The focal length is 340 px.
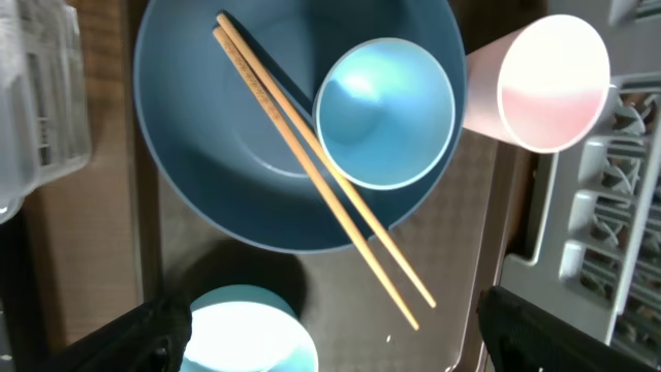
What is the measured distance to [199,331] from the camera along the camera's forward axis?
0.882 feet

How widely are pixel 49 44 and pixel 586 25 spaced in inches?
11.58

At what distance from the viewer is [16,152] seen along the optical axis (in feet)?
0.486

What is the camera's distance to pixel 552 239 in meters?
0.269

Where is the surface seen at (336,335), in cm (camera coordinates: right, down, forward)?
(0.3, 13.2, 29.9)

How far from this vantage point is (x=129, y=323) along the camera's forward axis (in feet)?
0.235

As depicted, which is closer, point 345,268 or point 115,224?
point 115,224

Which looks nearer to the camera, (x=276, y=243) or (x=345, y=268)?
(x=276, y=243)

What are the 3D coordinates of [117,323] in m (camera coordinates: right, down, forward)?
(-0.046, 0.029, 0.071)

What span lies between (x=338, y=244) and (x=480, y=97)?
131 mm

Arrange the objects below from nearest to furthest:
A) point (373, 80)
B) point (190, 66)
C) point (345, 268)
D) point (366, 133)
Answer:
point (190, 66)
point (373, 80)
point (366, 133)
point (345, 268)

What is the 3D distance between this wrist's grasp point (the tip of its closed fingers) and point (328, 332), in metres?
0.222

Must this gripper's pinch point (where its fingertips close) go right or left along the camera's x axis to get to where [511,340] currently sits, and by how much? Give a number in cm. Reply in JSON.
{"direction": "right", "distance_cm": 4.2}

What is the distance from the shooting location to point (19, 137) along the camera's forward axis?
0.151 meters

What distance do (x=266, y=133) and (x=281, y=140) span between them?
1.1 cm

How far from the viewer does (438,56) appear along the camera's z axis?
0.739 ft

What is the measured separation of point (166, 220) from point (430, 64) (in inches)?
8.22

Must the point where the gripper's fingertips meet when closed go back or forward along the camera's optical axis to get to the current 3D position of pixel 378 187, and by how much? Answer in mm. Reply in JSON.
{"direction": "forward", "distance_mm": 87}

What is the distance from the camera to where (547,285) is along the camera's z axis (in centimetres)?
27.3

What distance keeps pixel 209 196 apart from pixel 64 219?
11.2cm

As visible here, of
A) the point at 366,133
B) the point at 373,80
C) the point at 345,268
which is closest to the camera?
the point at 373,80

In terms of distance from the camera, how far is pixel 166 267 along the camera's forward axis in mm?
256

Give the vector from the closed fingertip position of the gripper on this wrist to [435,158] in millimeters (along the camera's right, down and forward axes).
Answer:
(57, -49, 88)

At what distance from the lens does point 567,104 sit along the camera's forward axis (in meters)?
0.211

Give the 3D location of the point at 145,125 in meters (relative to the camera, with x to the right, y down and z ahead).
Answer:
(-0.105, -0.034, 0.187)

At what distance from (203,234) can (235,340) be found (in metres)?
0.095
